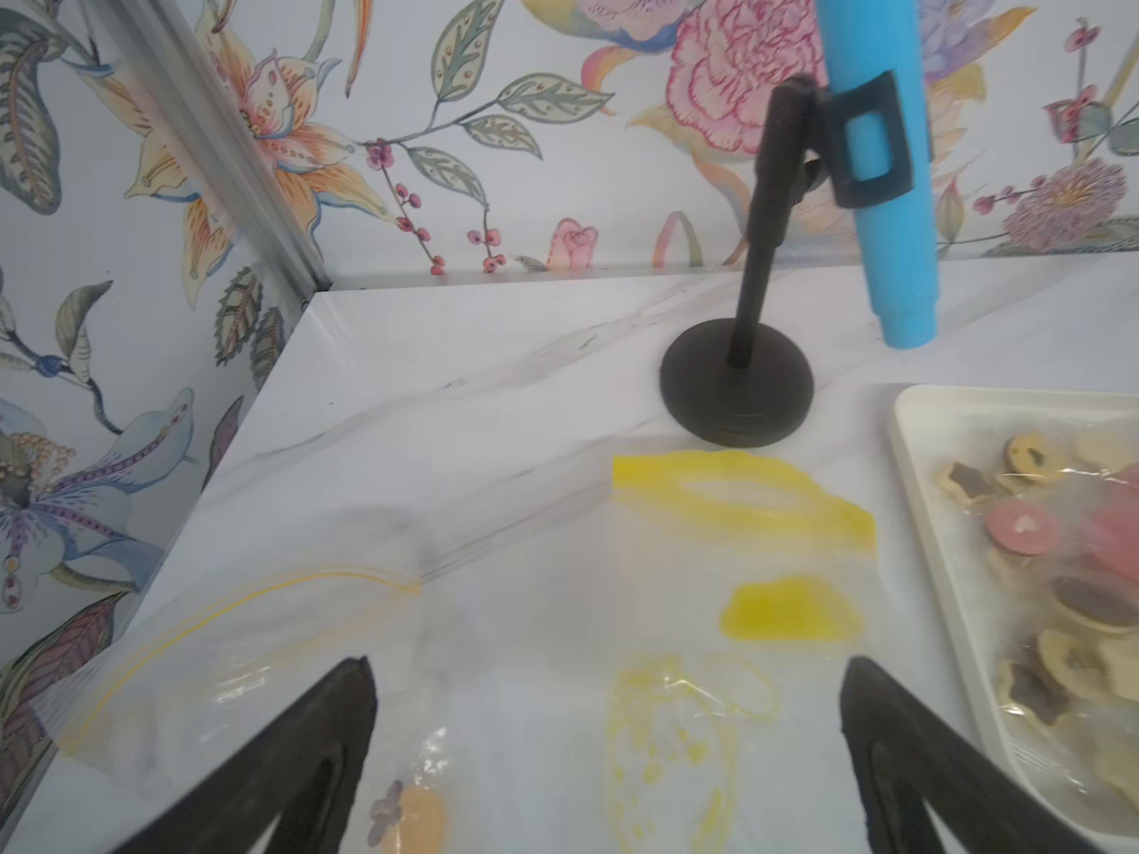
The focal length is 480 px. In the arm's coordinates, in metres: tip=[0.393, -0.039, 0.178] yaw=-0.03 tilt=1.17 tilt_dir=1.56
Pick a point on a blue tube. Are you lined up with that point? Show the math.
Blue tube: pixel (868, 30)
Spot straight below the gripper: (625, 780)
Error right in the picture: about 0.100 m
Error up in the picture: about 0.195 m
Picture right, in the arm's axes = (cos(yaw), sin(yaw)) = (cos(-0.03), sin(-0.03)) = (1.000, -0.030)
Picture up, in the arm's axes = (-sin(yaw), cos(yaw)) = (0.030, 1.000)
Move = error right * picture right + error up * picture up = 0.100 * (1.000, -0.030) + 0.195 * (0.030, 1.000) = (0.106, 0.192) m
New position = tip + move = (0.393, -0.039) + (0.106, 0.192) = (0.499, 0.153) m
Length of the move = sqrt(0.106^2 + 0.192^2) = 0.219 m
Lined up (within 0.02 m)? 0.219 >= 0.02, so no
